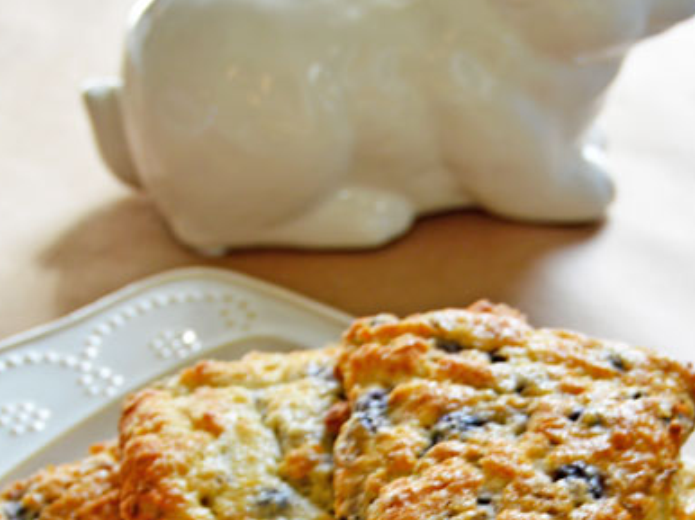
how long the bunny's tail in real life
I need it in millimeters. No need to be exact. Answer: Best guess, 32 mm.
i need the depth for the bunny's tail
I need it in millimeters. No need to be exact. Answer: Approximately 638 mm.
